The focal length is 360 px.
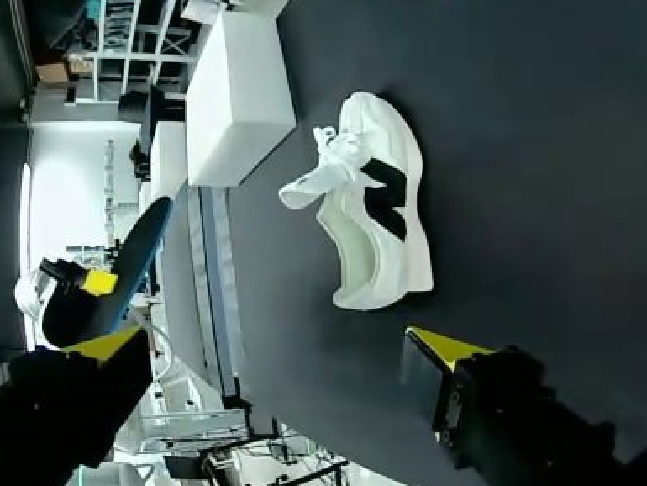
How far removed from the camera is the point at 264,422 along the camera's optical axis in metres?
1.917

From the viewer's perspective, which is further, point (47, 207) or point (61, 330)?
point (47, 207)

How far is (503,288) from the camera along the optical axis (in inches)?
13.80

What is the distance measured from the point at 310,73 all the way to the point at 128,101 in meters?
4.338

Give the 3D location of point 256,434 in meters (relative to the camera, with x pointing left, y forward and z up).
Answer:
(0.374, 1.932, -1.198)

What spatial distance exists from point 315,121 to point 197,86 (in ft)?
1.325

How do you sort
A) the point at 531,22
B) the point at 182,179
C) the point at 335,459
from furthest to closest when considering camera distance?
the point at 335,459 > the point at 182,179 > the point at 531,22

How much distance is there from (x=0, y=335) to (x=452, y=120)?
5181 millimetres

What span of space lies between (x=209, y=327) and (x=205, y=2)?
3182 millimetres

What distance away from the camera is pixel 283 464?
2.709 meters

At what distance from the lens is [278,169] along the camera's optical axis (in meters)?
0.769

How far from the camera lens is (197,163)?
82.8cm

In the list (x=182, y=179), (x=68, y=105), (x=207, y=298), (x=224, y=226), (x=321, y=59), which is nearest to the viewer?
(x=321, y=59)

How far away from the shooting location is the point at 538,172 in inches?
11.97

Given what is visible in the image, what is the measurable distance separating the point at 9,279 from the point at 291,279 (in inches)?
182.27

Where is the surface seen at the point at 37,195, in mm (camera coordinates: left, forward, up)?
(3748, 3516, 529)

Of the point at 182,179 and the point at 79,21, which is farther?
the point at 79,21

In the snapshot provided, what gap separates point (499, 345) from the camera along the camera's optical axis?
35.4cm

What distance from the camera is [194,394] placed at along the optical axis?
2479 millimetres

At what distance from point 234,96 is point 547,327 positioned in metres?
0.623

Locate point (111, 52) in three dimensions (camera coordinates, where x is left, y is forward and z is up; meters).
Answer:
(2.400, 3.087, 2.162)

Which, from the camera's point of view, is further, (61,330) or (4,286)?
(4,286)

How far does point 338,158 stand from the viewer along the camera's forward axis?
1.398 feet
